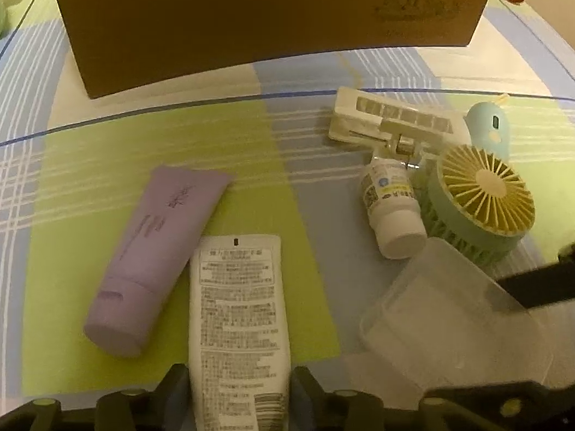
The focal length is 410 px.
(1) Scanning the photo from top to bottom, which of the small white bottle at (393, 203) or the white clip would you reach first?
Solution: The white clip
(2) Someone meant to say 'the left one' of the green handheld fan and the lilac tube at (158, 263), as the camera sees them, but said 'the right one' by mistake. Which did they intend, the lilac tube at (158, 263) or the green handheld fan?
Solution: The lilac tube
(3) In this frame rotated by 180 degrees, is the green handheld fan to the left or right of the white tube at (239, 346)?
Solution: Left
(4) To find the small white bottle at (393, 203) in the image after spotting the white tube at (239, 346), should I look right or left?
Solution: Right
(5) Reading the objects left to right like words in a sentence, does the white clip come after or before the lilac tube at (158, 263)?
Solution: After
